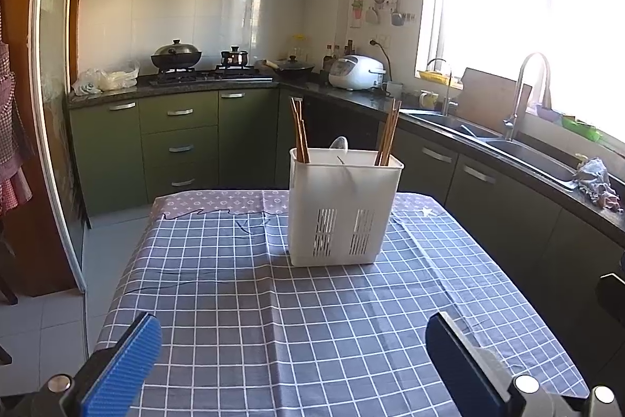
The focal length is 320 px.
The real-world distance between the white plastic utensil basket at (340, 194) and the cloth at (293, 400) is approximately 24.9 centimeters.
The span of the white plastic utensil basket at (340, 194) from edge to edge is 14.0 centimeters.
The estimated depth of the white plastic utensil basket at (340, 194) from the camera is 40.3 centimeters.
